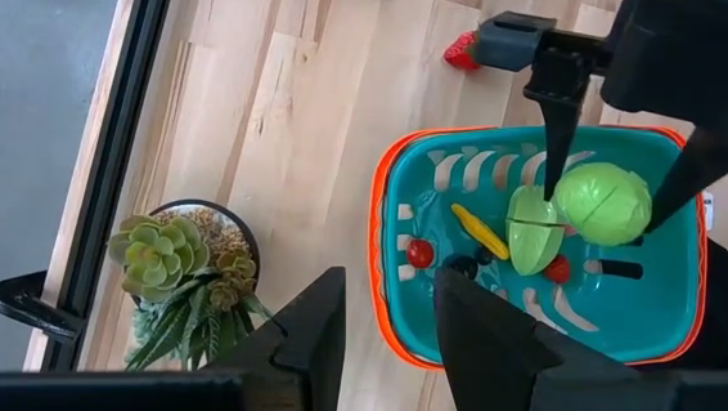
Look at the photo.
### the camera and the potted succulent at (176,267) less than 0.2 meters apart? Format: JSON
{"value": false}

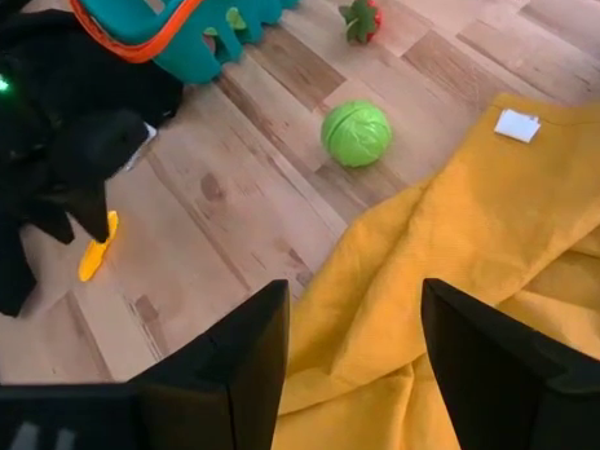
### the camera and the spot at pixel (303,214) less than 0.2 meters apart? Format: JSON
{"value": false}

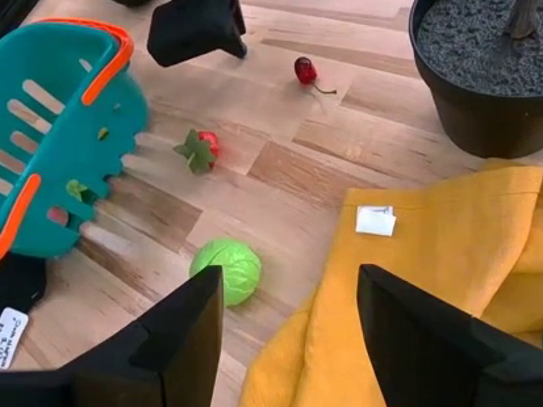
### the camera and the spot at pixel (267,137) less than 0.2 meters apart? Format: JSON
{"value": false}

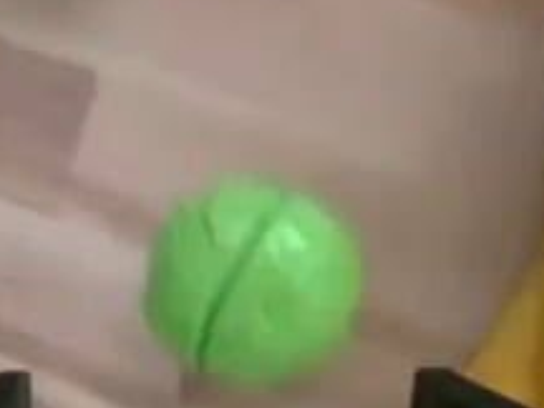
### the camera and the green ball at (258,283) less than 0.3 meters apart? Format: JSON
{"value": true}

